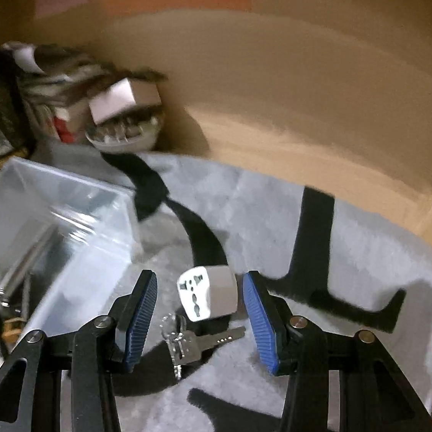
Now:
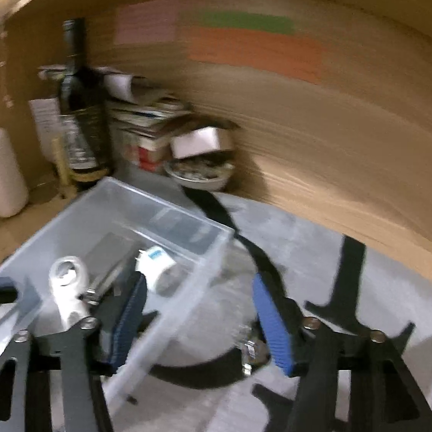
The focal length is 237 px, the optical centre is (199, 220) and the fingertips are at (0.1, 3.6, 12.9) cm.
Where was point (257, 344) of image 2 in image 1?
[187, 337]
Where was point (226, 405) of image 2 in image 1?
[158, 415]
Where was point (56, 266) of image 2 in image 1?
out of view
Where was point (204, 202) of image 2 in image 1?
[129, 167]
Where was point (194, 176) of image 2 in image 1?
[114, 139]
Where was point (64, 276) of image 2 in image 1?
out of view
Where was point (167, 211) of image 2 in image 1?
[78, 185]
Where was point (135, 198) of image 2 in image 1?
[45, 177]
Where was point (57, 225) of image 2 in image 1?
out of view
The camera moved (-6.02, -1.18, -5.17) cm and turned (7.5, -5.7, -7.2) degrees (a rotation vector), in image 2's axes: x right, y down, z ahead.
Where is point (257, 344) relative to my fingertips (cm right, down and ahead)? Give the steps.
In image 1: (187, 337)
Lens distortion: too large to triangulate
Depth by eye ~ 19.7 cm
Right of the camera ~ 5.5 cm
Down from the camera ~ 11.7 cm
From the fingertips = (right, down, depth) - fingertips = (5.5, 11.7, 19.7) - (0.1, 3.6, 12.9) = (5.4, 8.1, 6.8) cm
Between the fingers? no
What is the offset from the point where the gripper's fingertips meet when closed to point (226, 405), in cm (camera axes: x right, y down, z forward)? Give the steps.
In image 1: (158, 415)
Lens distortion: too large to triangulate
Depth by eye ~ 16.1 cm
Right of the camera ~ 2.4 cm
Down from the camera ~ 16.4 cm
From the fingertips = (right, down, depth) - fingertips = (2.4, 16.4, 16.1) - (0.1, 3.6, 12.9) = (2.3, 12.8, 3.2) cm
Between the fingers? no
